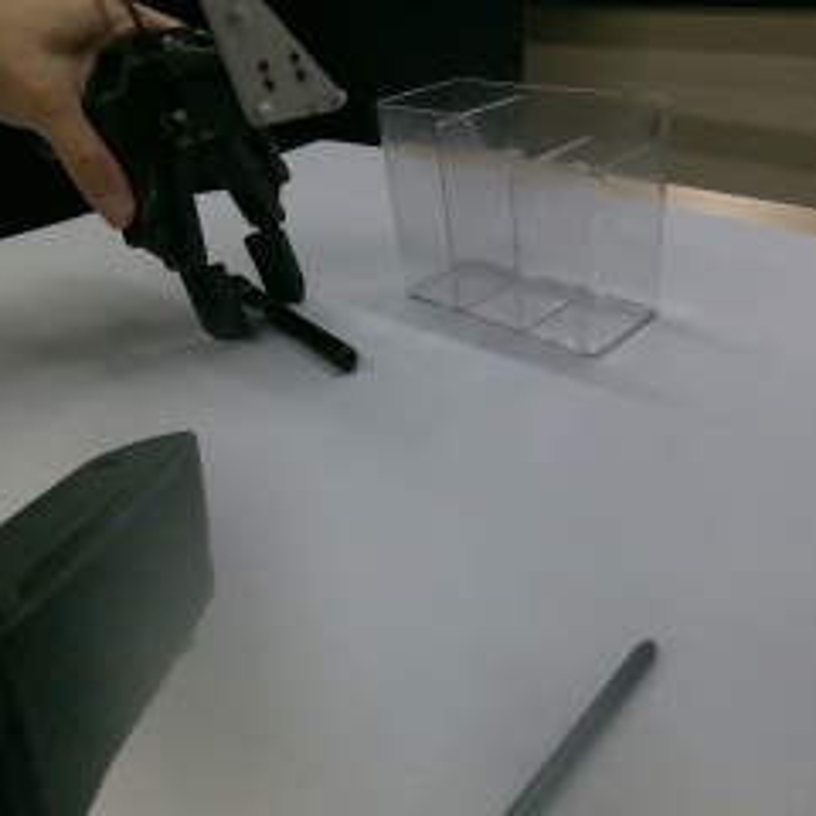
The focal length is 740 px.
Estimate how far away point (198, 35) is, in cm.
30.6
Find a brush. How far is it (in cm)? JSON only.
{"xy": [311, 341], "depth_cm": 34.8}
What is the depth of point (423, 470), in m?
0.274
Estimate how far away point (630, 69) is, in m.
1.574
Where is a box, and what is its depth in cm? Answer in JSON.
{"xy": [528, 212], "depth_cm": 31.3}
